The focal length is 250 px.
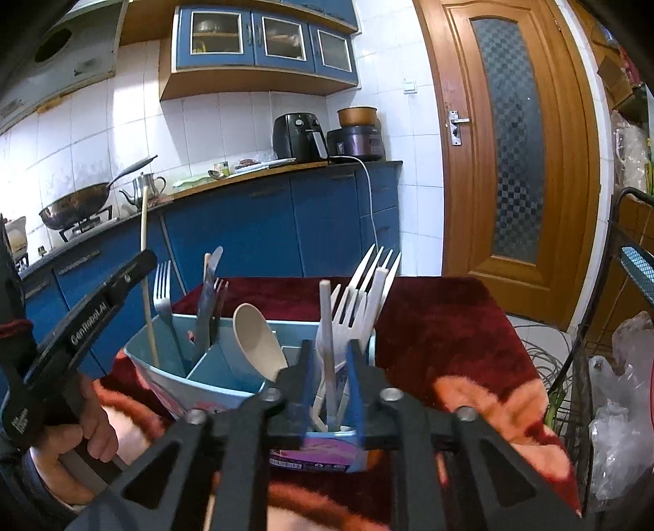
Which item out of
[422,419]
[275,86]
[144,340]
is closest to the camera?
[422,419]

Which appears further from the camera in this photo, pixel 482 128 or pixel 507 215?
pixel 507 215

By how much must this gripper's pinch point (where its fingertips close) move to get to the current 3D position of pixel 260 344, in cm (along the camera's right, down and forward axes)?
(-4.2, 0.1, 1.9)

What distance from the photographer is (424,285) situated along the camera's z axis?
1.270 ft

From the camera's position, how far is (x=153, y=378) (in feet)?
0.452

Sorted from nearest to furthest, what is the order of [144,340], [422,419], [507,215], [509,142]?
[422,419] < [144,340] < [509,142] < [507,215]

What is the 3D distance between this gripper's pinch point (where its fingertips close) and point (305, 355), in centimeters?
2.8

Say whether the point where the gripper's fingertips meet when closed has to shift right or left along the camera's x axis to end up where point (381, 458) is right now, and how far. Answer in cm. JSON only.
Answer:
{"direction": "right", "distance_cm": 4.2}

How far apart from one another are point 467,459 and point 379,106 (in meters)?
1.594

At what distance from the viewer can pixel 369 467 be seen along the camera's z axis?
0.506 feet

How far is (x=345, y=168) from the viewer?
1012 millimetres

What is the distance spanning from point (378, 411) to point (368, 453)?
0.135m

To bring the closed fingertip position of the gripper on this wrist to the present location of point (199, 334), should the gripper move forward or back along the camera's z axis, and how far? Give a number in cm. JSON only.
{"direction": "forward", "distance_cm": 4.0}

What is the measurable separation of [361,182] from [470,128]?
2.002ft

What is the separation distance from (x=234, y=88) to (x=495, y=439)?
57.78 inches

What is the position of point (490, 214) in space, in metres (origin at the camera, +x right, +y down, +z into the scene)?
(0.782, -0.334, 0.986)

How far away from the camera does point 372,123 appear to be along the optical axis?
114.5 centimetres

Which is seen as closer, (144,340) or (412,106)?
(144,340)

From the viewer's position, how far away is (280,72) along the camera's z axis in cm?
85.6

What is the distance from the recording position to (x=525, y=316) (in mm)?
1055

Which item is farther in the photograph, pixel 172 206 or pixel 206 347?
pixel 172 206

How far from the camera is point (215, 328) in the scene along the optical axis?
0.580ft

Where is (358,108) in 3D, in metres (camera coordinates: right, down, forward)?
(0.164, -0.925, 1.085)

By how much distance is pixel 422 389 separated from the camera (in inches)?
8.36

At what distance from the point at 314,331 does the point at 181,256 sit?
64.7 cm

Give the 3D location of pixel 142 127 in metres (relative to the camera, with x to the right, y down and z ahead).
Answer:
(-0.843, -0.711, 0.734)

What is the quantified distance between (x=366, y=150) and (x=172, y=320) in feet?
4.164
